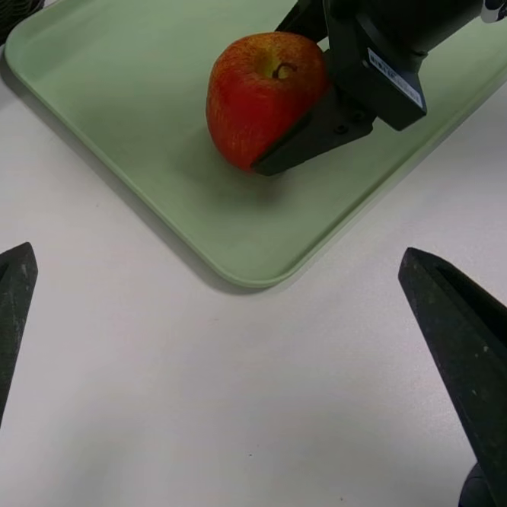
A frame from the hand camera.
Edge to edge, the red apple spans 0.078 m.
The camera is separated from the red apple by 0.270 m.
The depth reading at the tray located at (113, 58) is 0.361 m.
